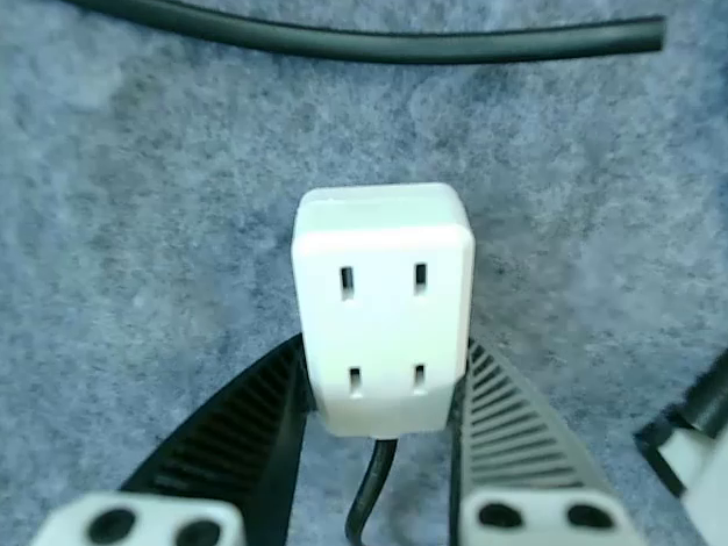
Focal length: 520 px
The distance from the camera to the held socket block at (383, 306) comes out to 9.9 cm.
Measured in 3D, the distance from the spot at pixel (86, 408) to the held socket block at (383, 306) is 9.9 cm.
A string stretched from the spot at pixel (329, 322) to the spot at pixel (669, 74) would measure 8.7 cm.
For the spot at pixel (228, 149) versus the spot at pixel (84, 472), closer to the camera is the spot at pixel (228, 149).
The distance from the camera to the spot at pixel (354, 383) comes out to 11.1 cm.
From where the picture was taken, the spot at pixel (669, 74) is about 11.0 cm away.
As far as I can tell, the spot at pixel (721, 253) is 12.9 cm from the camera.
